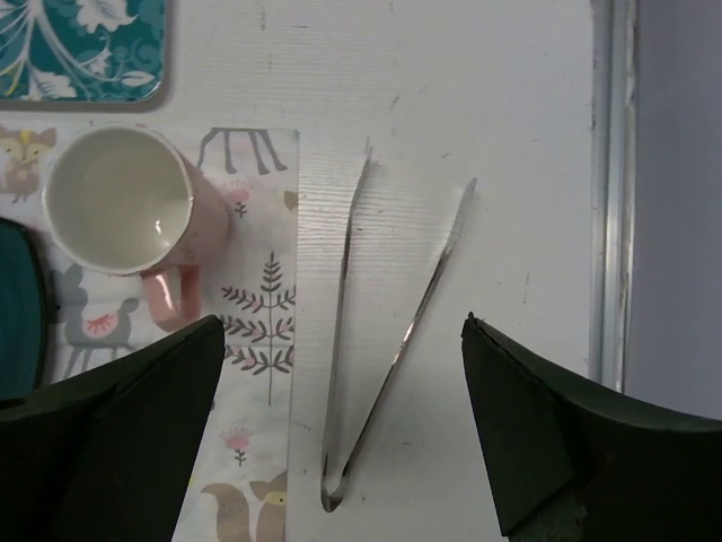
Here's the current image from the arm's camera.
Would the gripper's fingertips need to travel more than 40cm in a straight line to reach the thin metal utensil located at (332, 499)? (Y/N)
N

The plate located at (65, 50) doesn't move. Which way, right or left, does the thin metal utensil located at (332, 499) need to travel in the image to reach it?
Left

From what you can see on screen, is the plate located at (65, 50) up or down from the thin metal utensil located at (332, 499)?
Up

